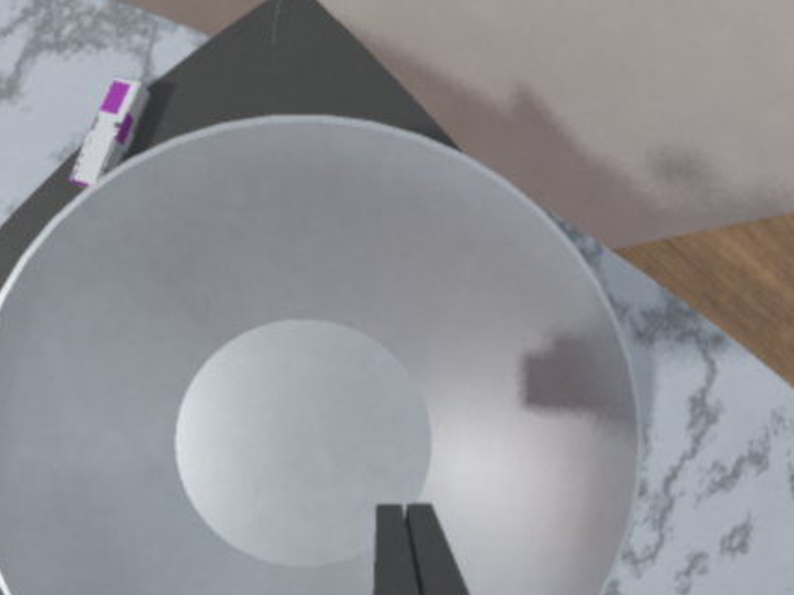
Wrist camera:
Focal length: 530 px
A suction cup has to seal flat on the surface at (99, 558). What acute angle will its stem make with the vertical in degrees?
Roughly 46 deg
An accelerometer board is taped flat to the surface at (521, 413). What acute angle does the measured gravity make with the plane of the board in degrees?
Roughly 46 deg
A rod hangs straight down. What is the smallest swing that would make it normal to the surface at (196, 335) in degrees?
Roughly 39 deg
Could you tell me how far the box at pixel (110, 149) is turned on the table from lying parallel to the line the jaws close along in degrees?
Roughly 71 deg
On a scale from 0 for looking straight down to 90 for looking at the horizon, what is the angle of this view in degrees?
Roughly 11 deg
